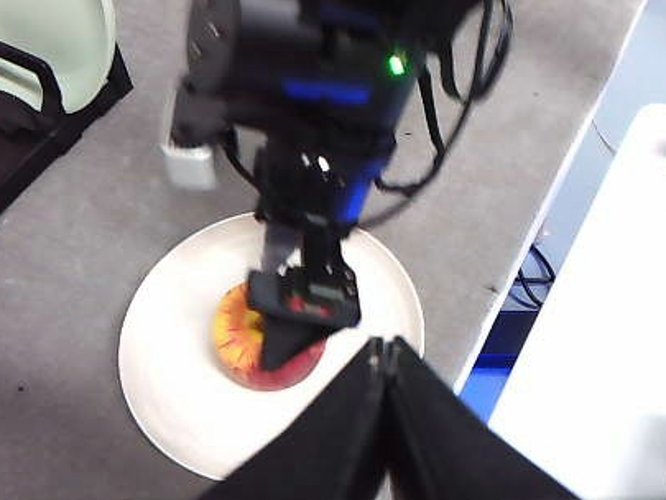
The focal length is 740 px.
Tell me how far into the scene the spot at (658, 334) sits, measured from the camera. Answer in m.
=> Somewhere near 0.517 metres.
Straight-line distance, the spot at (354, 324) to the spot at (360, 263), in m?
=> roughly 0.104 metres
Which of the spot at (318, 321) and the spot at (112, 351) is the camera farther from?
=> The spot at (112, 351) is more distant.
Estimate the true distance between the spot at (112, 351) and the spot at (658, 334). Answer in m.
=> roughly 0.379 metres
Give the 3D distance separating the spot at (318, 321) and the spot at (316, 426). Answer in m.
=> I get 0.339 metres.
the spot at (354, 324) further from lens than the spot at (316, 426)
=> yep
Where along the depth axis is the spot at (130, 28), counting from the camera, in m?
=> Its depth is about 0.695 metres.
